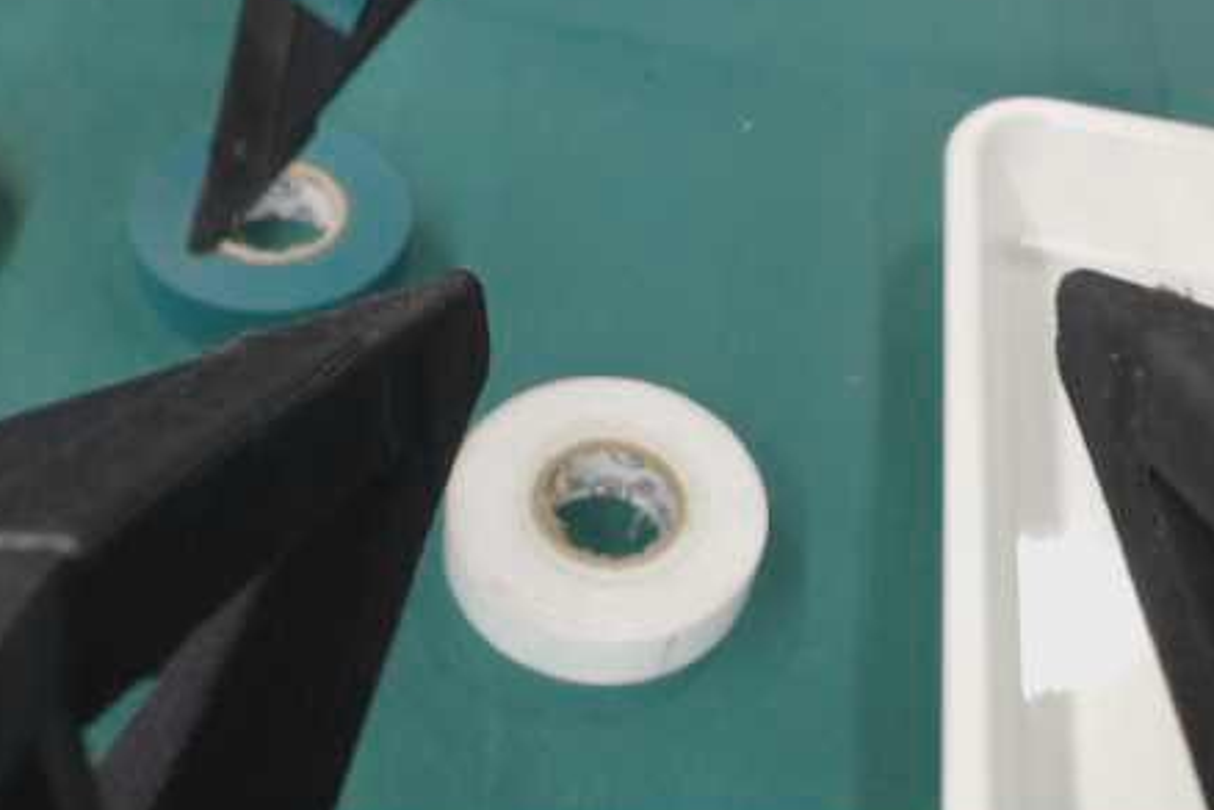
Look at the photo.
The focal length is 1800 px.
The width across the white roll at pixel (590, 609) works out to 7 centimetres.
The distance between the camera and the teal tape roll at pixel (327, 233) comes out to 46 centimetres.
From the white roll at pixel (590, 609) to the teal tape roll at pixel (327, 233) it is 13 centimetres.
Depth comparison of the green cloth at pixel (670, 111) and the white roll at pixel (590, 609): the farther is the green cloth.
